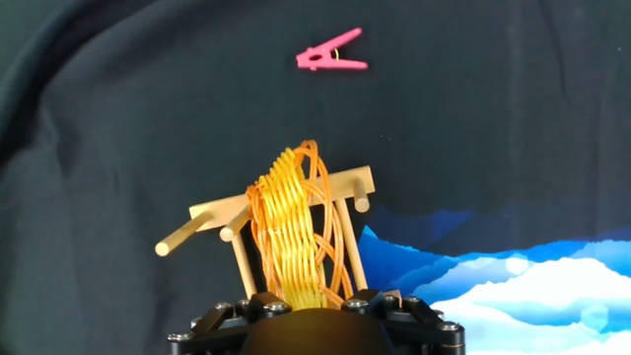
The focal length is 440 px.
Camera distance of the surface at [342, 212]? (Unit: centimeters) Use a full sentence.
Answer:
The distance between the camera and the surface at [342, 212] comes out to 36cm.
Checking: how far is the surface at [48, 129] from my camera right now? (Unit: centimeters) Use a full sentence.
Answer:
Measured from the camera, the surface at [48, 129] is 38cm away.
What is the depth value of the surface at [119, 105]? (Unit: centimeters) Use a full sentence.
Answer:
The surface at [119, 105] sits 38cm from the camera.
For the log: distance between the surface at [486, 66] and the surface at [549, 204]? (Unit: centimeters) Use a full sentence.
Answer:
The straight-line distance between the surface at [486, 66] and the surface at [549, 204] is 13cm.
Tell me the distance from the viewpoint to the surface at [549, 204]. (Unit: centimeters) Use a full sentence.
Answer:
The range from the camera to the surface at [549, 204] is 37cm.
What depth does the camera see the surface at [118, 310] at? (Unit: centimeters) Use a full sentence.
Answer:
The depth of the surface at [118, 310] is 41cm.
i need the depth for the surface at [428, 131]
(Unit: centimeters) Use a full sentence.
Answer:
By my estimate, the surface at [428, 131] is 37cm from the camera.
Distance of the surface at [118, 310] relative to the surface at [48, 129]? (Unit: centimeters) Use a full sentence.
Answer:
A straight line from the surface at [48, 129] to the surface at [118, 310] would be 17cm long.
